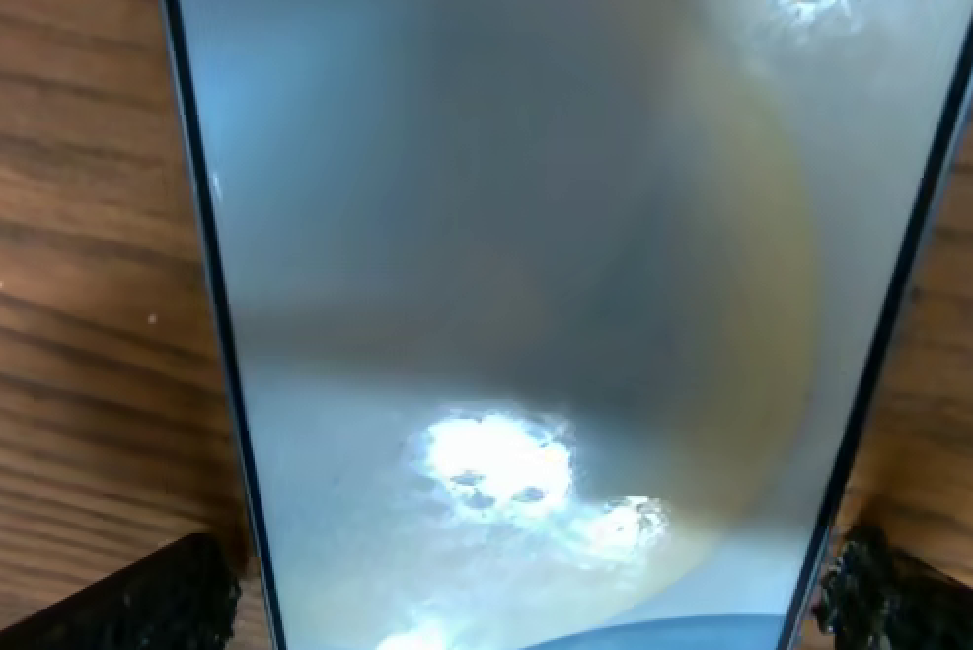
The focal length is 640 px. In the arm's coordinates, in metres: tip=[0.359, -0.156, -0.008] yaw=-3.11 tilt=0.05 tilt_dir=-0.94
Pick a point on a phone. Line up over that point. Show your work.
Phone: at (527, 285)
Spot straight below the gripper: (539, 572)
Gap right in the picture ≈ -0.002 m
Gap up in the picture ≈ 0.045 m
Picture right, in the arm's axes = (cos(yaw), sin(yaw)) = (cos(-3.11), sin(-3.11)) = (-1.000, -0.032)
Picture up, in the arm's axes = (-sin(yaw), cos(yaw)) = (0.032, -1.000)
Move = gap right × picture right + gap up × picture up = -0.002 × (-1.000, -0.032) + 0.045 × (0.032, -1.000) = (0.003, -0.045) m
New position = tip + move = (0.359, -0.156) + (0.003, -0.045) = (0.362, -0.201) m
Length of the move = √(0.003² + (-0.045)²) = 0.045 m
Lined up already (within 0.02 m)? 0.045 ≥ 0.02, so no
